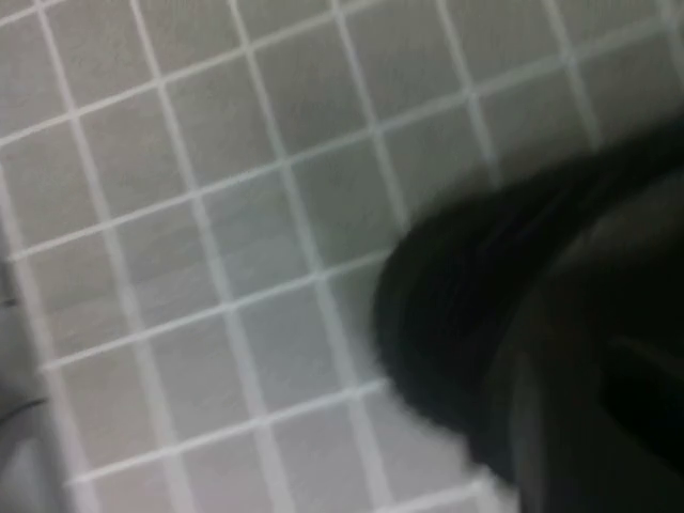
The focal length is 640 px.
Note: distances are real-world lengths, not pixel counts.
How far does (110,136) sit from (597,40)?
0.20 metres

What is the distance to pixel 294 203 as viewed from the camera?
265 mm

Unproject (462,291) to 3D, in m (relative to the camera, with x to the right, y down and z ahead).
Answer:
(0.047, 0.010, 0.233)

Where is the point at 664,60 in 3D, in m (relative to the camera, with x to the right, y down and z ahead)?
(0.128, -0.079, 0.250)

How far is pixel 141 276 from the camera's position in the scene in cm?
27.1

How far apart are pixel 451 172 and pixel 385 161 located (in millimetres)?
27

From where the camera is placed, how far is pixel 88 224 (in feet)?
0.90

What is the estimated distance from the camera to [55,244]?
274 mm

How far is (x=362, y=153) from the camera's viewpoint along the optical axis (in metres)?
0.26

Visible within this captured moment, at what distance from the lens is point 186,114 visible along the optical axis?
0.27 meters

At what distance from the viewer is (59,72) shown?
10.84 inches

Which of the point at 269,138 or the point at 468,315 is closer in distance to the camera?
the point at 468,315

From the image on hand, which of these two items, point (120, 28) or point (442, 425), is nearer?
point (442, 425)

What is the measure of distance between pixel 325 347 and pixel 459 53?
5.10 inches

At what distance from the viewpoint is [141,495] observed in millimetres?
268

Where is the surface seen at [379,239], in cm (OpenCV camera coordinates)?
(1.9, -1.0, 26.1)

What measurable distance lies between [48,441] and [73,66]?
158 millimetres

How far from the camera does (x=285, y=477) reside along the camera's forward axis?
0.861 feet

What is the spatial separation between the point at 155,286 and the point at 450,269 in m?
0.12

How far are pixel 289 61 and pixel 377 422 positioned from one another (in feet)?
0.50

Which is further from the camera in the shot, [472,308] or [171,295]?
[171,295]
